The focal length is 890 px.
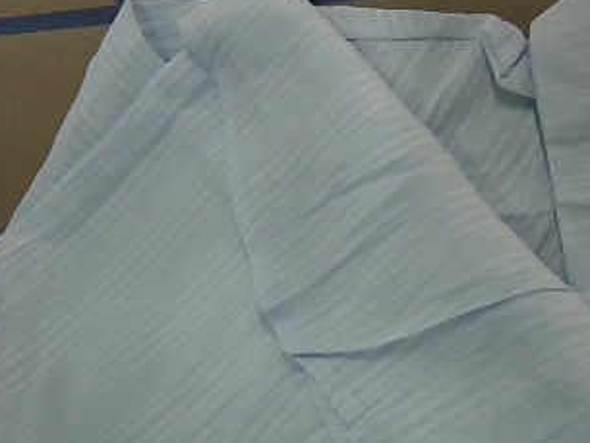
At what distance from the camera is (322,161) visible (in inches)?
14.69

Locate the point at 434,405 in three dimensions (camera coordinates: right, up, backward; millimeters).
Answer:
(53, -70, -338)

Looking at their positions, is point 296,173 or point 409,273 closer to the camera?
point 409,273

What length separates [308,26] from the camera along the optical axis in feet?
1.247

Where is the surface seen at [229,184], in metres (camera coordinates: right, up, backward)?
(-0.029, 0.016, -0.393)

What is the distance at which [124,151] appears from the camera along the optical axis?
1.374ft

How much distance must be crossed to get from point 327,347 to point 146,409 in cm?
9.0

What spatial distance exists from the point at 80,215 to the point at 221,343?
0.100 meters

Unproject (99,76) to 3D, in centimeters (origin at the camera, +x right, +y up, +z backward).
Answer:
(-9.2, 6.9, -42.9)

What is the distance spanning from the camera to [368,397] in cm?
35.0

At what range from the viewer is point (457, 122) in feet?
1.173

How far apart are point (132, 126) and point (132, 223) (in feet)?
0.148

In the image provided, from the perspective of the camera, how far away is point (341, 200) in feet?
1.203

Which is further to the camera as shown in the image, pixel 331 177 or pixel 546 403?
pixel 331 177

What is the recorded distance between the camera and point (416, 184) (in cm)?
35.3

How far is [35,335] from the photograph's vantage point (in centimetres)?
42.5

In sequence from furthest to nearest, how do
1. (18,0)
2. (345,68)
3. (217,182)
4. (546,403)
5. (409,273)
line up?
(18,0), (217,182), (345,68), (409,273), (546,403)

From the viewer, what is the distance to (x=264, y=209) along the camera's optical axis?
38.3 centimetres

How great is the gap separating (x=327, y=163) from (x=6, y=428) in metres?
0.199

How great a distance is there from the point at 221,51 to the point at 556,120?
0.150 meters

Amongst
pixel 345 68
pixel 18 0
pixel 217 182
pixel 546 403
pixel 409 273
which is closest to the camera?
pixel 546 403

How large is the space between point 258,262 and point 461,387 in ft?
0.333

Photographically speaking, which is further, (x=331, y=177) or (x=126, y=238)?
(x=126, y=238)
